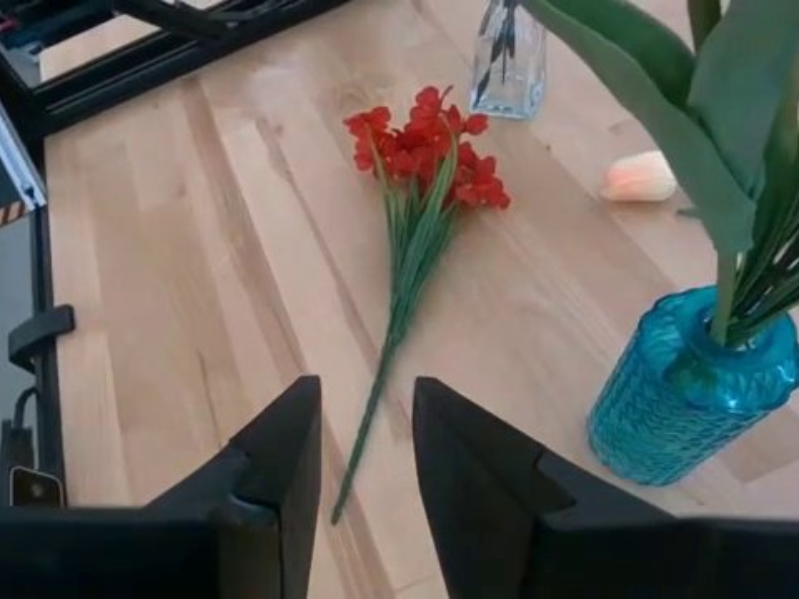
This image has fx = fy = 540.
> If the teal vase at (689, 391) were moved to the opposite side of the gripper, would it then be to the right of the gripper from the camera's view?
No
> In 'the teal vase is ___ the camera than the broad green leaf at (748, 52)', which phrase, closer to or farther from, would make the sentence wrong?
Closer to
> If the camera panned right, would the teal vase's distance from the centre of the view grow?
No
